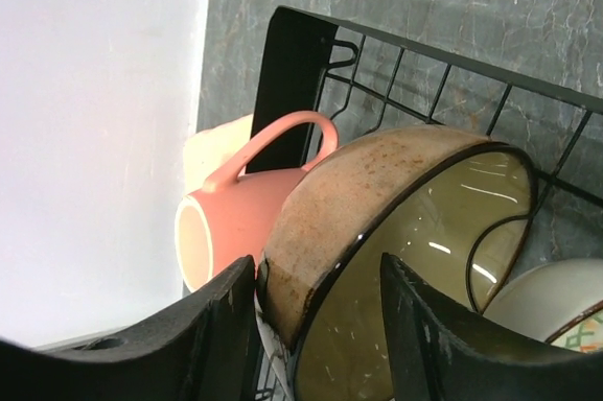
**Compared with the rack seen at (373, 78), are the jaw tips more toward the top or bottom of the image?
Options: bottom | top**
bottom

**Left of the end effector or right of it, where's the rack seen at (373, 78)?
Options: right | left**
right

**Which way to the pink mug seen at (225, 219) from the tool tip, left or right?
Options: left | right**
left

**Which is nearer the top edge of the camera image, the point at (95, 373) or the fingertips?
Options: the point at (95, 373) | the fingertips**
the fingertips

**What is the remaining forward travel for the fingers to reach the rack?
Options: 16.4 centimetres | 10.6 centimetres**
16.4 centimetres

